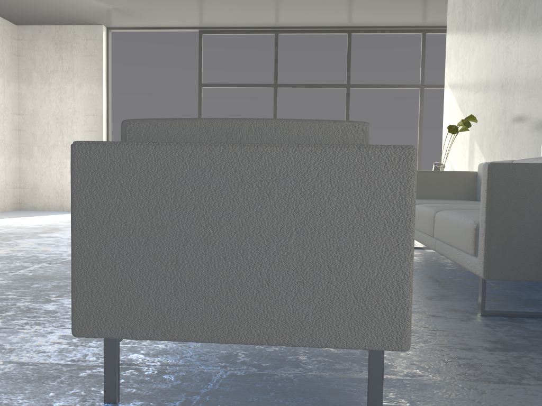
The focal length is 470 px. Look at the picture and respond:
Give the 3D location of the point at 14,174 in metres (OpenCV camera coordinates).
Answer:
(-3.47, -0.39, 6.33)

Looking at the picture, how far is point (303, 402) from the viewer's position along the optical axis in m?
1.09

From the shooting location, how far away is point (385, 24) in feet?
19.7

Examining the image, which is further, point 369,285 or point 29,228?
point 29,228

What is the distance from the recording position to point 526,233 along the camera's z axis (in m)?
1.73

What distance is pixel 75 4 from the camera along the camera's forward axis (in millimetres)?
5493

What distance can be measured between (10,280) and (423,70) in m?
5.47

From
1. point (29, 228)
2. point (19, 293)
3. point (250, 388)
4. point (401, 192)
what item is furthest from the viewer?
point (29, 228)

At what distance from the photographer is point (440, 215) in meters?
2.29

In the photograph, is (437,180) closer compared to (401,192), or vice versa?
(401,192)

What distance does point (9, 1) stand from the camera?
5432 millimetres

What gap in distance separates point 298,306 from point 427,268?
6.48 ft

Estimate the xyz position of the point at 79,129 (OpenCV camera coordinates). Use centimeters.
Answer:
(-258, -99, 633)

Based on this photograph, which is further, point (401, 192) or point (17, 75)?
point (17, 75)

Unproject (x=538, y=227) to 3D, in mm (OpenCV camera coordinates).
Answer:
(983, 89, 1727)

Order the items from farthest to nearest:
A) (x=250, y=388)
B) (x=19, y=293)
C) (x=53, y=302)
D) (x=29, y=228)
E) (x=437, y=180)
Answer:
(x=29, y=228)
(x=437, y=180)
(x=19, y=293)
(x=53, y=302)
(x=250, y=388)

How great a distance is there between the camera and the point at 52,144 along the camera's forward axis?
6370 millimetres

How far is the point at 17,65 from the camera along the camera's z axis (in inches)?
250

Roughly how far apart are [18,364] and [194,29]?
5.71m

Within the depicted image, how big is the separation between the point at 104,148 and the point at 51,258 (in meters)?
2.14

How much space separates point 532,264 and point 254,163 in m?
1.28

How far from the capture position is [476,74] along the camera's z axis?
13.7 feet

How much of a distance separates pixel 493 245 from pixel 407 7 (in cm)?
445
